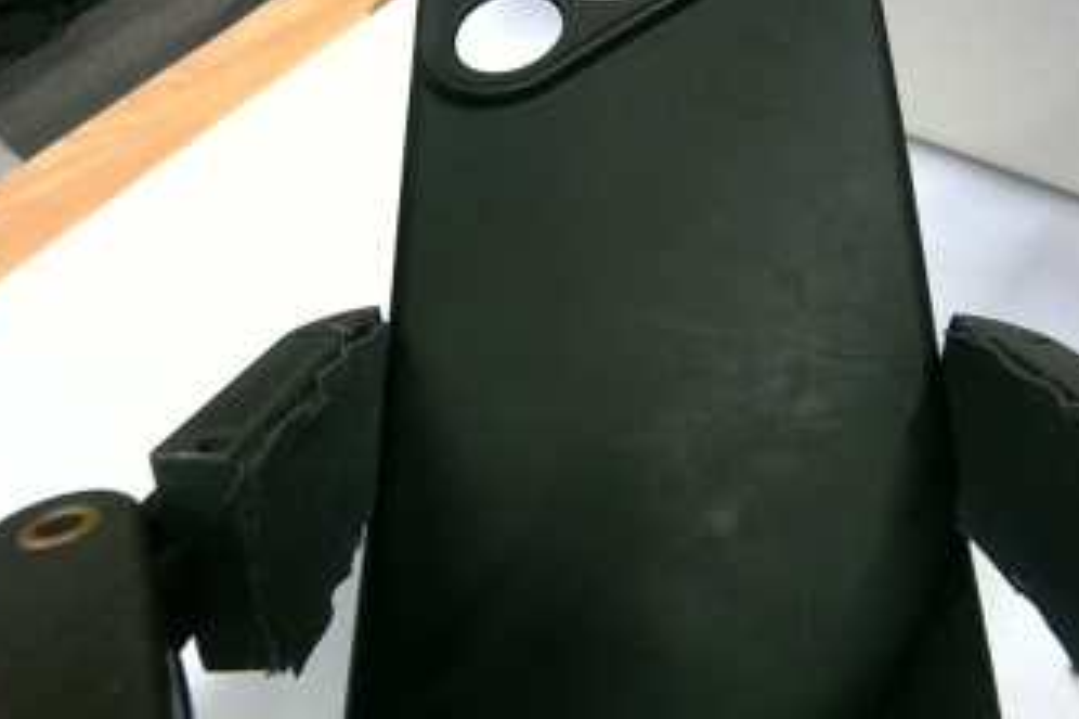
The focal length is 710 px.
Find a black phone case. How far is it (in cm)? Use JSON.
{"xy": [667, 548], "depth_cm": 7.6}
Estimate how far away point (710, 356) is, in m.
0.083
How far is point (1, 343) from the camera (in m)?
0.267
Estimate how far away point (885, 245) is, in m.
0.088
